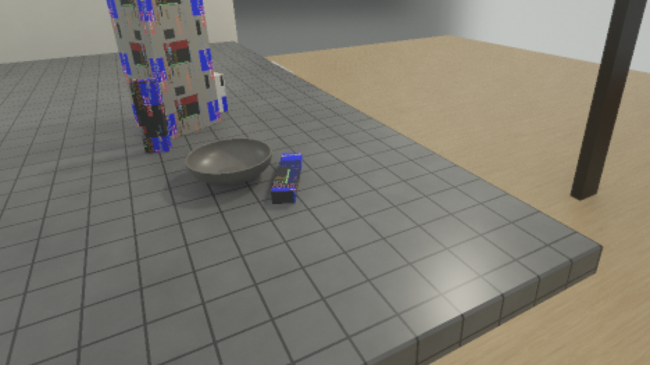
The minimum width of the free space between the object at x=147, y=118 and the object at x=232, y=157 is 0.07 metres.
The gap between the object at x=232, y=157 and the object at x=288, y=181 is 0.01 metres.
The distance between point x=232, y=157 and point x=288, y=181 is 0.10 metres.
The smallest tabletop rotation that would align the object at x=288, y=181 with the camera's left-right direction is 89 deg.
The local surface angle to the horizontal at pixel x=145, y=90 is 90 deg.
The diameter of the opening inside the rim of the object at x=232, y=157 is 0.08 metres.
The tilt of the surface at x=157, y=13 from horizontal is 90 deg.
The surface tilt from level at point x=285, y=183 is 1 deg.
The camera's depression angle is 29 deg.
